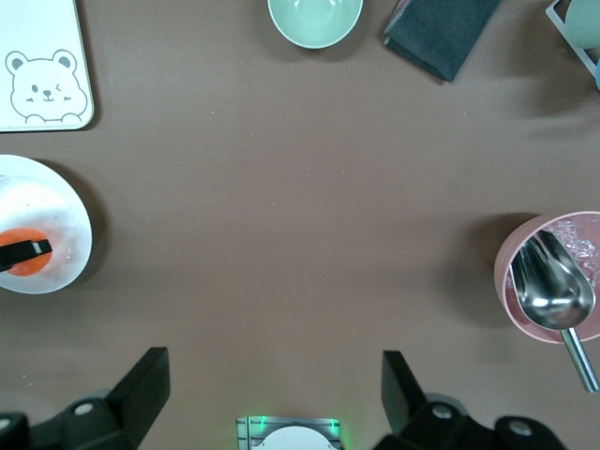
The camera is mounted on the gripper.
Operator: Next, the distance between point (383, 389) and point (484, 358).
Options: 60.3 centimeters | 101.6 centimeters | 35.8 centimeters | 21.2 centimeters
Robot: 60.3 centimeters
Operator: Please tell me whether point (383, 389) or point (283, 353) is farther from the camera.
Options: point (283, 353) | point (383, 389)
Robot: point (283, 353)
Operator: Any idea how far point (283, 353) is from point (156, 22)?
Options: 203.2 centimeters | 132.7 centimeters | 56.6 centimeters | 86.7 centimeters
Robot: 56.6 centimeters
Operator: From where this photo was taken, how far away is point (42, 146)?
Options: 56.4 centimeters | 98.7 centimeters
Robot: 56.4 centimeters
